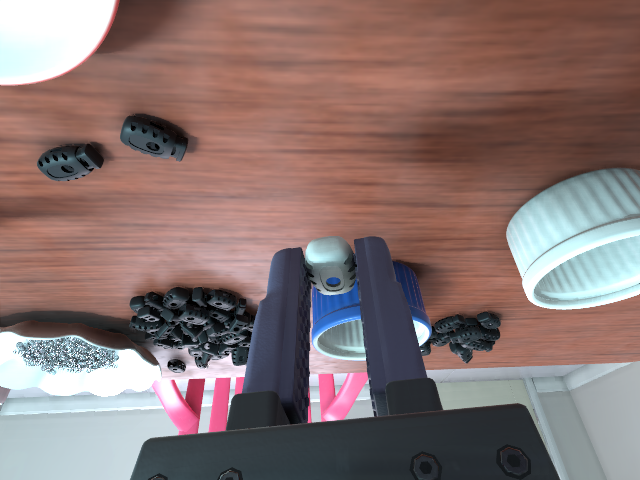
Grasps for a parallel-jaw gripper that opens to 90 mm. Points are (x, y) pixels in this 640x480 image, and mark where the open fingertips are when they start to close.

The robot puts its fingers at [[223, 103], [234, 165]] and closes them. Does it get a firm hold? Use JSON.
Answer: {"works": false, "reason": "misses"}

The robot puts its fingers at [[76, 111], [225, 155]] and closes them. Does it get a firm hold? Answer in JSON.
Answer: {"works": true}

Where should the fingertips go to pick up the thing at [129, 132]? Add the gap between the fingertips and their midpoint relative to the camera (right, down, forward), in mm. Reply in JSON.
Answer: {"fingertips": [[152, 161], [161, 100]], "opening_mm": 38, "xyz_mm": [-76, -50, 175]}

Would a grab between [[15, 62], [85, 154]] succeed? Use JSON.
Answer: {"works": false, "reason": "finger_hits_object"}

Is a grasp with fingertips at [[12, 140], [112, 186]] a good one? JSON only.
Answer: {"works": true}

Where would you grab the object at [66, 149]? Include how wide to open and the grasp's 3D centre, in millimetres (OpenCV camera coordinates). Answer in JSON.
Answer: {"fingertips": [[47, 126], [96, 185]], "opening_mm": 38, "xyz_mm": [-121, -40, 184]}

